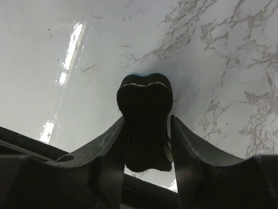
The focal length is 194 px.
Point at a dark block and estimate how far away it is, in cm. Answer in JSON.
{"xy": [144, 98], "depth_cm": 12.8}
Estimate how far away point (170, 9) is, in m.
0.128
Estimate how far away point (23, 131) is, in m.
0.162
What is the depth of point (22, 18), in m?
0.131
